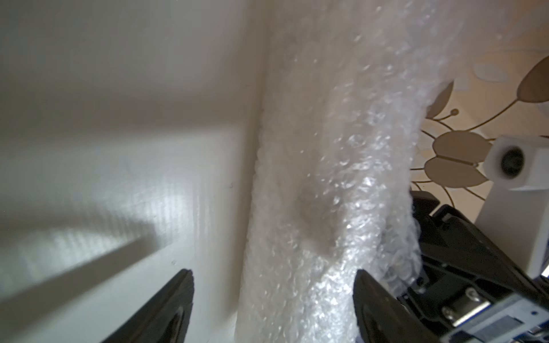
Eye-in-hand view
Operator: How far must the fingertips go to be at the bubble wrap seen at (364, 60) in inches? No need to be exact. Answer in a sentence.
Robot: That's about 4 in.
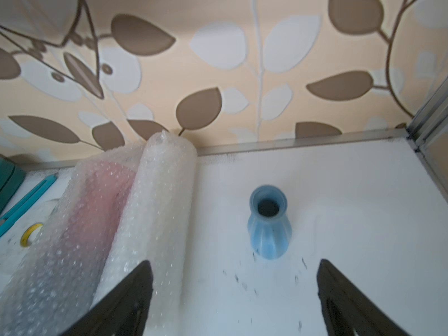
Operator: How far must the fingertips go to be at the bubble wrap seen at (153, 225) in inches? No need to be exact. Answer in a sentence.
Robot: That's about 7 in.
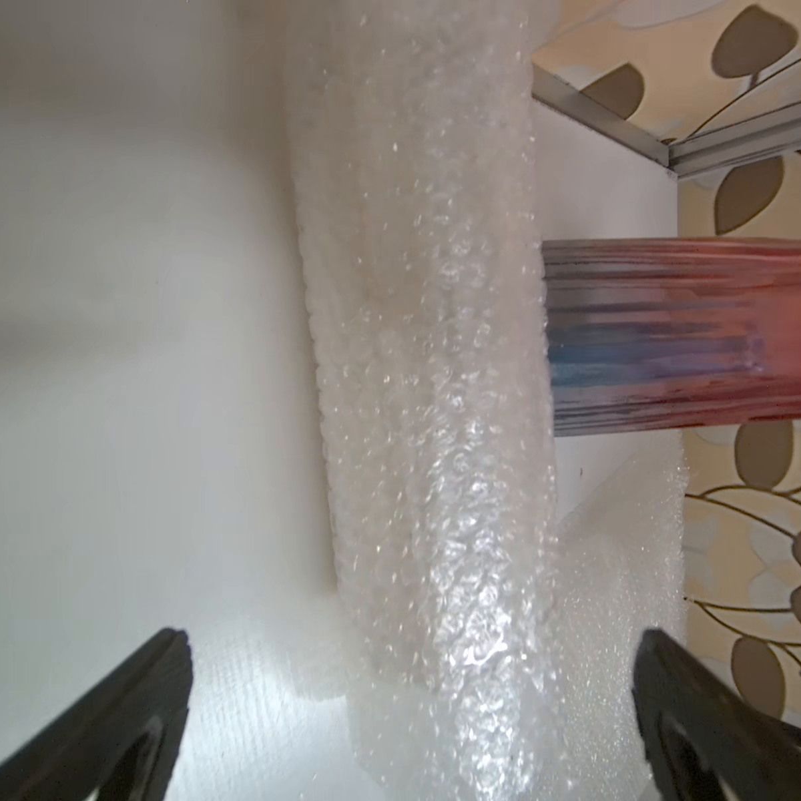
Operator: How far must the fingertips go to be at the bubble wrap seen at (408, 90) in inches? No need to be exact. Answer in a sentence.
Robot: That's about 6 in.
